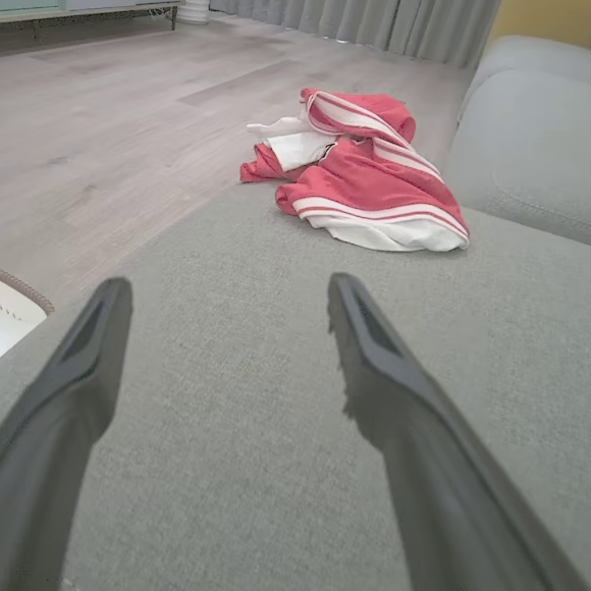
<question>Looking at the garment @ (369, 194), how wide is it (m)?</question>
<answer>0.189</answer>
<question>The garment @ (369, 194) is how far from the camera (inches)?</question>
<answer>16.6</answer>
